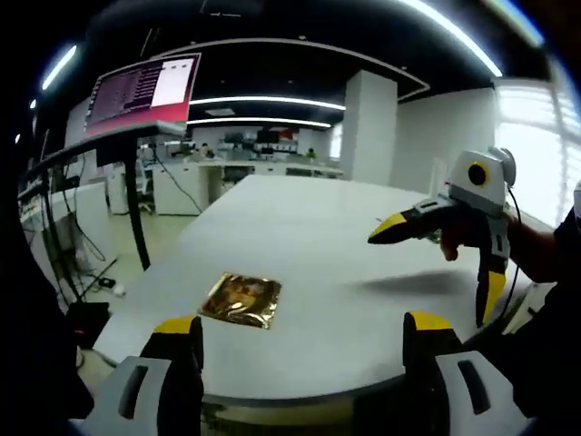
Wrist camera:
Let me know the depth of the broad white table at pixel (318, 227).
35.4 cm
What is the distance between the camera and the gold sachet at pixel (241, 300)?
16.2 cm
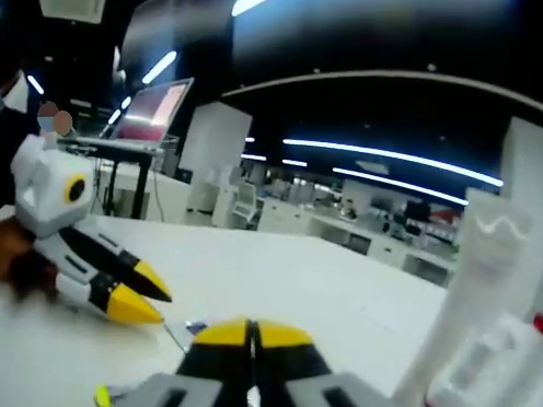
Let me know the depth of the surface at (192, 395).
4.5 cm
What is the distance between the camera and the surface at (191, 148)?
482.6 cm
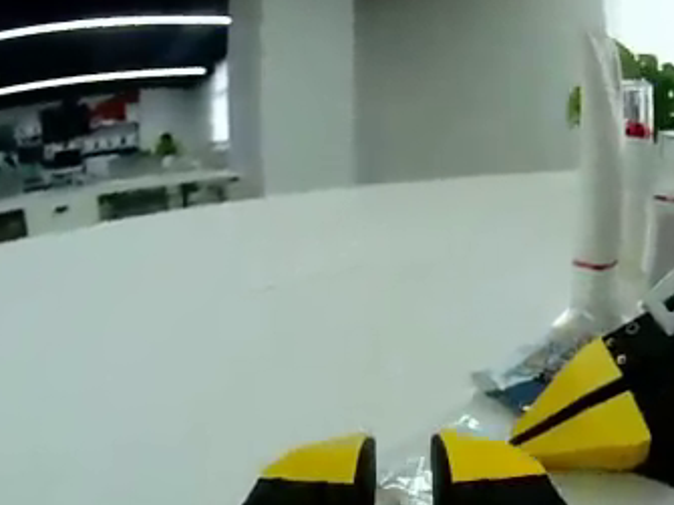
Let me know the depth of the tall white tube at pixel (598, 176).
22.6 cm
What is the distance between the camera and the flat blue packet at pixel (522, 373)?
18.4 cm
